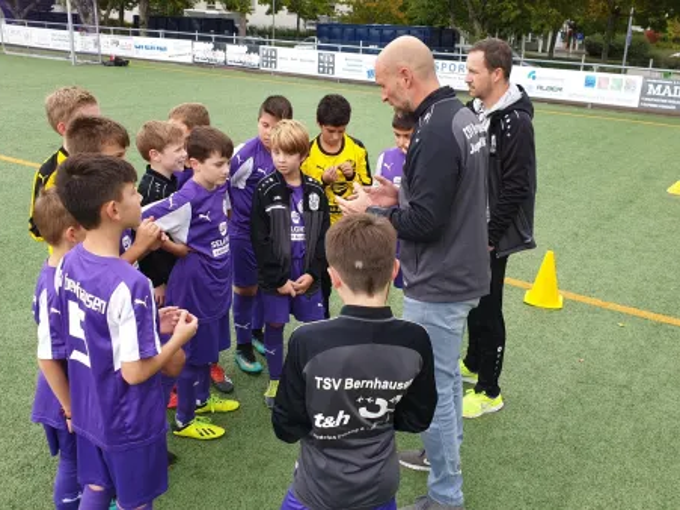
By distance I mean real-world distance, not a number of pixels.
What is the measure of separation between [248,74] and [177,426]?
20705mm

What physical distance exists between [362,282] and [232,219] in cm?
223

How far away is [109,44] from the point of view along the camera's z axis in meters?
27.2

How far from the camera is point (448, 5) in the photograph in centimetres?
3468

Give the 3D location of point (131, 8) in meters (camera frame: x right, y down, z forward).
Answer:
(-13.66, -16.19, 42.68)

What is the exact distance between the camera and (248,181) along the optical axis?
4066mm

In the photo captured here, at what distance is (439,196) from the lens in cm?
244

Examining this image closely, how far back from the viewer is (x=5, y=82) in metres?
17.7

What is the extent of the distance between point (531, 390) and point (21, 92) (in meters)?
15.6

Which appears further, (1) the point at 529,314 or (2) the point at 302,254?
(1) the point at 529,314

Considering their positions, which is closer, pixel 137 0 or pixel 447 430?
pixel 447 430

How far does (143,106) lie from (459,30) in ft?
78.8

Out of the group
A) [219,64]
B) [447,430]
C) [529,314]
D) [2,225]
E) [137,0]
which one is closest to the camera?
[447,430]

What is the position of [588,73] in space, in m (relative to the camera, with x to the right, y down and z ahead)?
(6.87, -5.02, 17.79)

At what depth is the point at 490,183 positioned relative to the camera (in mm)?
3490

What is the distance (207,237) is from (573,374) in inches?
104

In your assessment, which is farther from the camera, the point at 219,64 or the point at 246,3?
the point at 246,3

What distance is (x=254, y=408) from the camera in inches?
153

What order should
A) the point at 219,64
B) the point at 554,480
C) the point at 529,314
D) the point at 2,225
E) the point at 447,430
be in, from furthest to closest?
the point at 219,64
the point at 2,225
the point at 529,314
the point at 554,480
the point at 447,430

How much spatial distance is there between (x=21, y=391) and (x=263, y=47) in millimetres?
21231

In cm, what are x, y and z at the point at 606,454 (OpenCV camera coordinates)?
(147, 110, 354)

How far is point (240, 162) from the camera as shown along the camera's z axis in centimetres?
402

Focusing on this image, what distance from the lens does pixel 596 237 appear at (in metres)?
7.15
